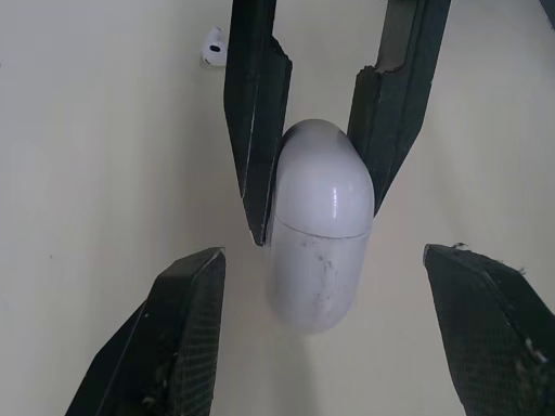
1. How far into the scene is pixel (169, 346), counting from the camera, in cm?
6.4 centimeters.
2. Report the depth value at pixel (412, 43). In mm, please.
96 millimeters.
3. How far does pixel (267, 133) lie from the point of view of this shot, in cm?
9.8 centimeters.
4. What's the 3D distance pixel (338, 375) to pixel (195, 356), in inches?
5.2 inches.
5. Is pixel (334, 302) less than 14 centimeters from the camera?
Yes.
